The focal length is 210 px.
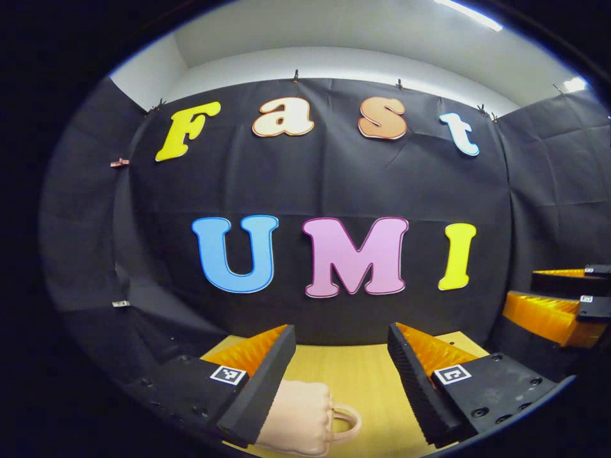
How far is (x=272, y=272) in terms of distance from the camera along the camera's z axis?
0.687 meters

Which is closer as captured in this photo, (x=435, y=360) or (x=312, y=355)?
(x=435, y=360)

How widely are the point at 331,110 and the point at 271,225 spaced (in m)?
0.559

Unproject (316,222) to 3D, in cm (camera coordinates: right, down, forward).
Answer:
(3.4, -2.5, 66.6)

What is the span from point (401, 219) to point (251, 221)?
20.26 inches

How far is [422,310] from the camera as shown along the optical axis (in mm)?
616

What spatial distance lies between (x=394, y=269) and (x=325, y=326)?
354 mm

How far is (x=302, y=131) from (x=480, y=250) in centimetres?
87.4

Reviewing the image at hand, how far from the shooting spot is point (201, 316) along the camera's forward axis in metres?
0.775

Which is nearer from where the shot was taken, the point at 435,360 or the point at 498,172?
the point at 435,360

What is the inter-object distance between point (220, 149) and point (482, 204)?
108.2 cm

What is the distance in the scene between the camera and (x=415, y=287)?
0.622 meters

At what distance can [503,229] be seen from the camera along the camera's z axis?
55.6 centimetres

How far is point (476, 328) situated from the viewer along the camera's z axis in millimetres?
572

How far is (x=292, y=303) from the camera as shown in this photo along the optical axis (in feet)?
2.272

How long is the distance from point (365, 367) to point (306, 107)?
116.8 cm

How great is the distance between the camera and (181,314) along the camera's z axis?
75.7 centimetres

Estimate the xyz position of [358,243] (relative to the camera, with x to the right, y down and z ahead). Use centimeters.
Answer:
(17.4, 5.6, 65.1)

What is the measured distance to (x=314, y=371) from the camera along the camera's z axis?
584mm

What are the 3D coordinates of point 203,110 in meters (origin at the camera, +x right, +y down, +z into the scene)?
(-0.530, -0.642, 0.739)

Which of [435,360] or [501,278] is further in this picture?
[501,278]
